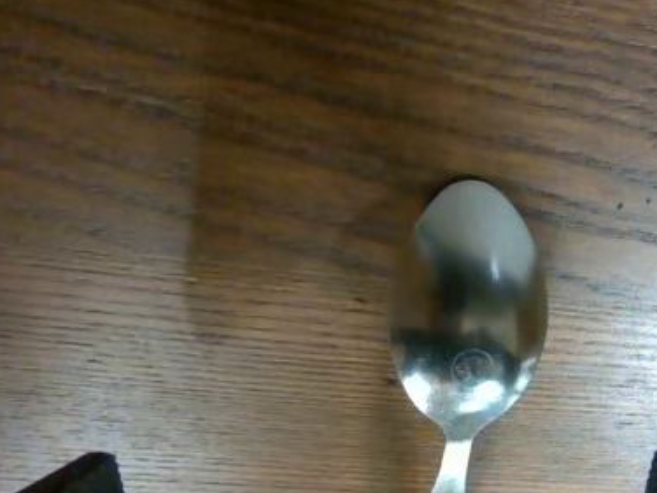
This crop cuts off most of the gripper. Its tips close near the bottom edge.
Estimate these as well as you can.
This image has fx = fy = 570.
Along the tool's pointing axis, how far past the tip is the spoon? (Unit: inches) approximately 0.4 in
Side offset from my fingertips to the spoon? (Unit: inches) 0.5 in right
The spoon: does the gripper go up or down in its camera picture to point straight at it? up
